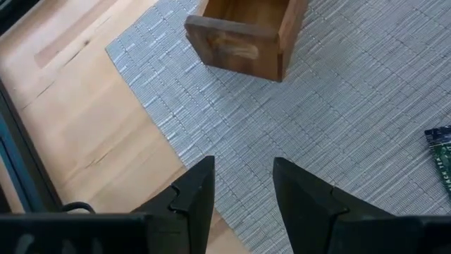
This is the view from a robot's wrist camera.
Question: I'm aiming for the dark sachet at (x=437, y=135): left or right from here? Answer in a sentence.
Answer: Relative to my fingers, the dark sachet at (x=437, y=135) is on my right.

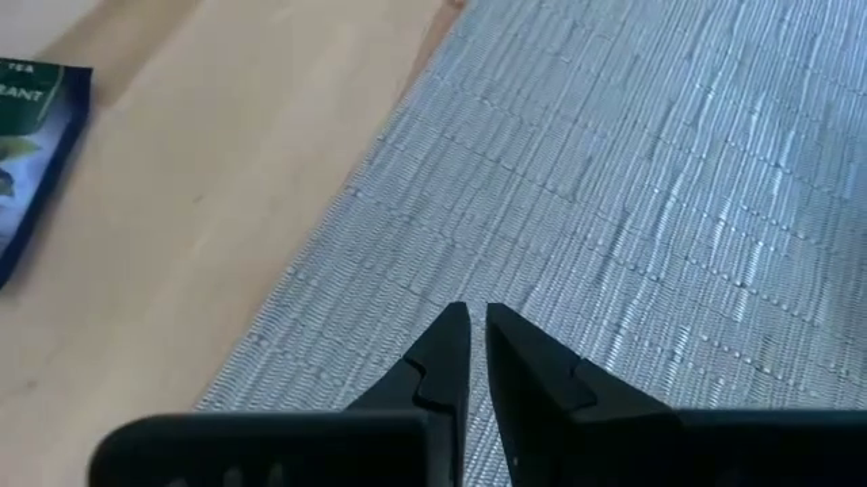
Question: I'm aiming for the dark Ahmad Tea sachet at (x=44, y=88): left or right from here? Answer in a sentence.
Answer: Relative to my fingers, the dark Ahmad Tea sachet at (x=44, y=88) is on my left.

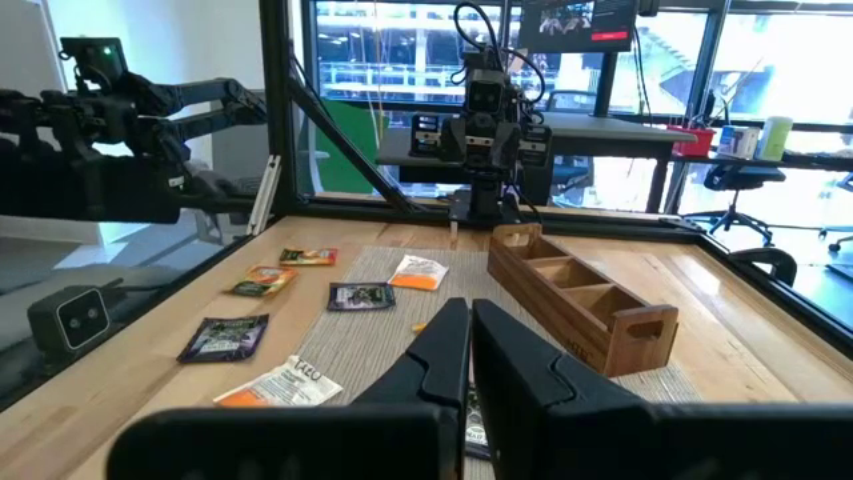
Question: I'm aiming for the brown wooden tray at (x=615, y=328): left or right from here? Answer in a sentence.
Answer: Relative to my fingers, the brown wooden tray at (x=615, y=328) is on my right.

